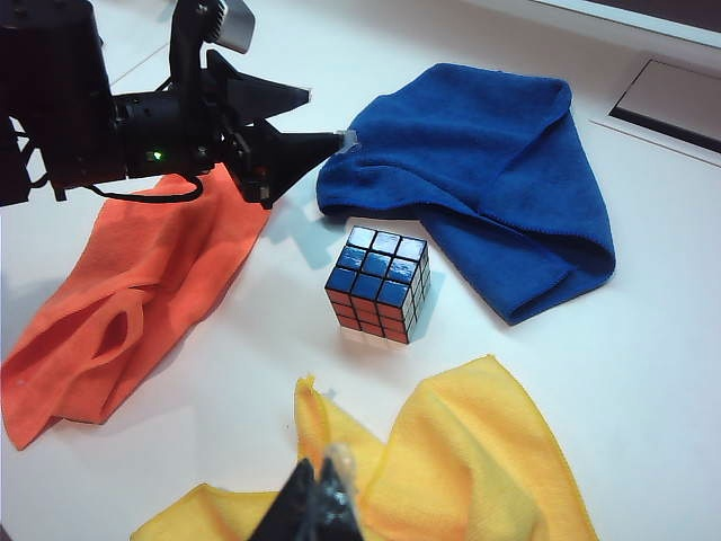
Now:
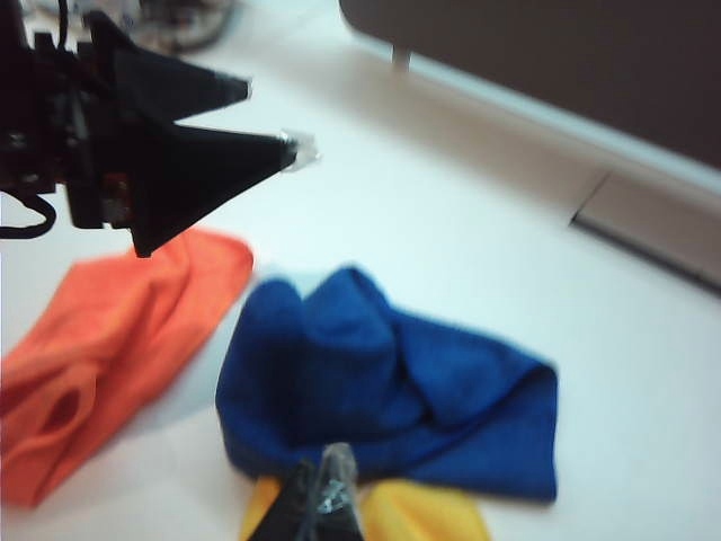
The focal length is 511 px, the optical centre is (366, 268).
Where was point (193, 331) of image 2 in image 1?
[230, 256]
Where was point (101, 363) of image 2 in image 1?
[146, 288]
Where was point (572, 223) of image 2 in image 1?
[612, 113]
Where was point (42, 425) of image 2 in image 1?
[96, 348]
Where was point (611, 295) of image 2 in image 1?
[655, 186]
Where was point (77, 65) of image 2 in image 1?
moved
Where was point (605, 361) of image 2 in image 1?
[650, 252]
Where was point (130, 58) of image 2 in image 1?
moved
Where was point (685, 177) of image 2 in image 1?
out of view
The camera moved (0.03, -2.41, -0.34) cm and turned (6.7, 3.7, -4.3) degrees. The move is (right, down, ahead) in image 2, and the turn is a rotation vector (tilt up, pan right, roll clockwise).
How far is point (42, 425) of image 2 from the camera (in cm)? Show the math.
In image 1: (96, 348)
Lens distortion: small
Corrected for the turn = (96, 348) rotated by (-6.7, -3.7, 4.3) degrees = (37, 392)
Parallax in y = 392 - 425 = -33 px
Pixels from centre = 392 - 268 = 124 px
Depth = (focal length * move down - pixels from centre * move ahead) / parallax = (511 * (-2.41) - 124 * (-0.34)) / (-33) = (-1231.51 - (-42.16)) / (-33) = -1189.35 / (-33) = 36.0 cm
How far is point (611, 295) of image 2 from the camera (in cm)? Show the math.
In image 1: (655, 186)
Lens distortion: small
Corrected for the turn = (655, 186) rotated by (-6.7, -3.7, 4.3) degrees = (613, 268)
Parallax in y = 268 - 295 = -27 px
Pixels from centre = 268 - 268 = 0 px
Depth = (focal length * move down - pixels from centre * move ahead) / parallax = (511 * (-2.41) - 0 * (-0.34)) / (-27) = (-1231.51 - 0) / (-27) = -1231.51 / (-27) = 45.6 cm
